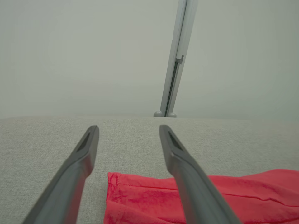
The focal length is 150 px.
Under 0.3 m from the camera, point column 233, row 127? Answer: no
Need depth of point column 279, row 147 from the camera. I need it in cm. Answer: 36.0 cm
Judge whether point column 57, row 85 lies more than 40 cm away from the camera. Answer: yes
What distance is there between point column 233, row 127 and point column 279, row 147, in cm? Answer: 10.5 cm
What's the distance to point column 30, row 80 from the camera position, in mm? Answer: 611 mm
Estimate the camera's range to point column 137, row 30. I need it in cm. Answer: 60.4 cm
